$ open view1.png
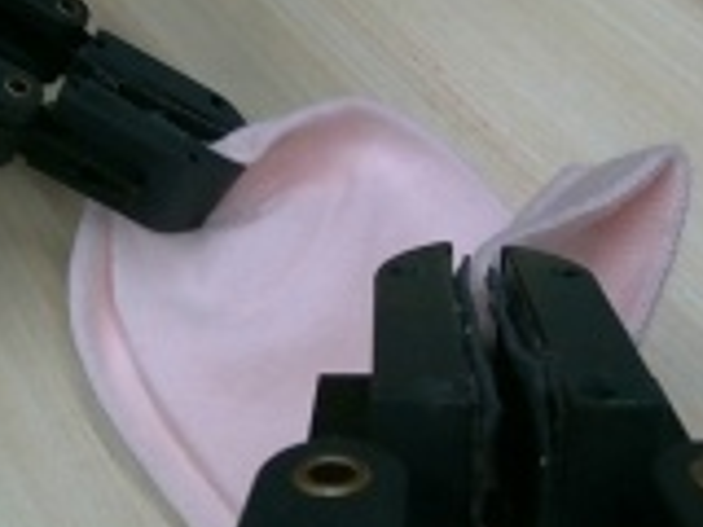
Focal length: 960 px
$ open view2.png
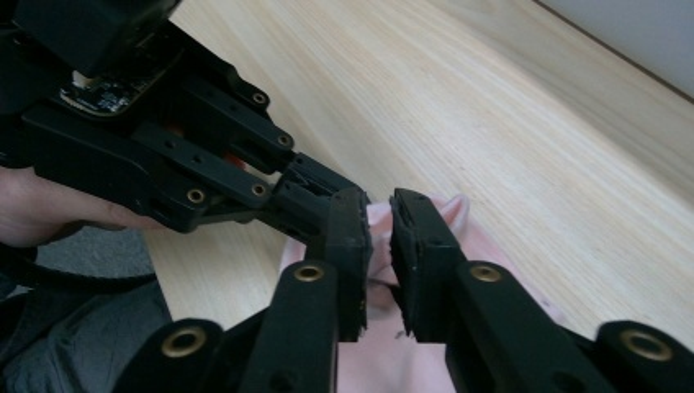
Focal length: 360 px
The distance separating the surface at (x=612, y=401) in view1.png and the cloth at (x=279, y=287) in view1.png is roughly 5.3 inches.
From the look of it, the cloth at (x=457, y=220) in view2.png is 6.1 inches from the camera.
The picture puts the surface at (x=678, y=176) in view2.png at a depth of 6.0 inches.
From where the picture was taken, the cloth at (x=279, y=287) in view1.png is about 8.0 inches away.
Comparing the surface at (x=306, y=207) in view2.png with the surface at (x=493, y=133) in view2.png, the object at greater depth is the surface at (x=493, y=133) in view2.png.
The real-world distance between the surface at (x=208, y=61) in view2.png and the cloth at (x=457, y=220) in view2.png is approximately 4.9 inches.
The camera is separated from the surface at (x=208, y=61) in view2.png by 5.7 inches.
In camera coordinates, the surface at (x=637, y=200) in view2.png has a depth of 5.9 inches.
